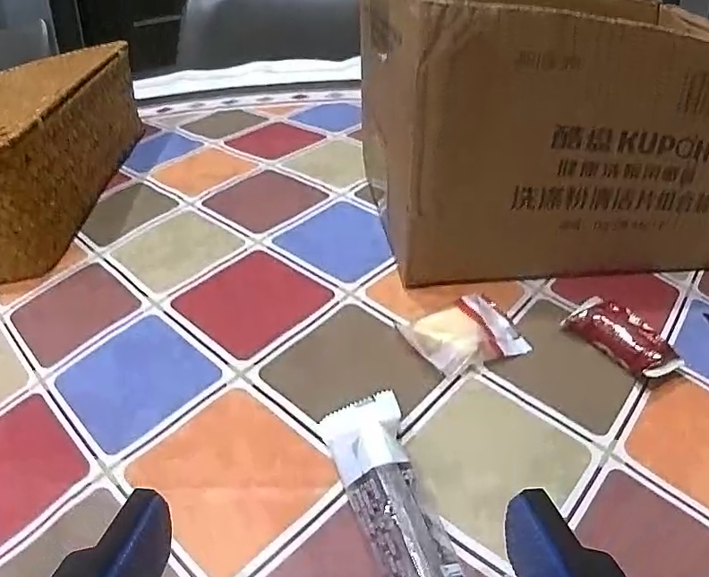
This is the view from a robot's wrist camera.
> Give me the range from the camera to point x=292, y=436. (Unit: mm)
~218 mm
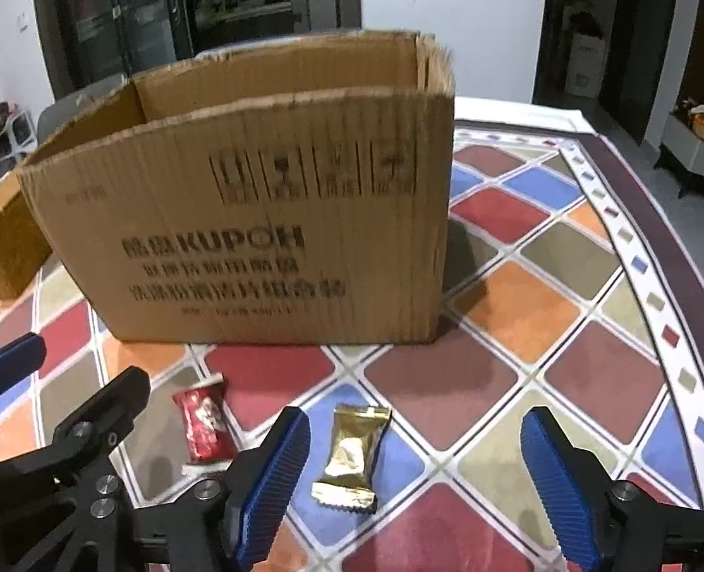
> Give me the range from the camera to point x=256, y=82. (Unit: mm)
~250 mm
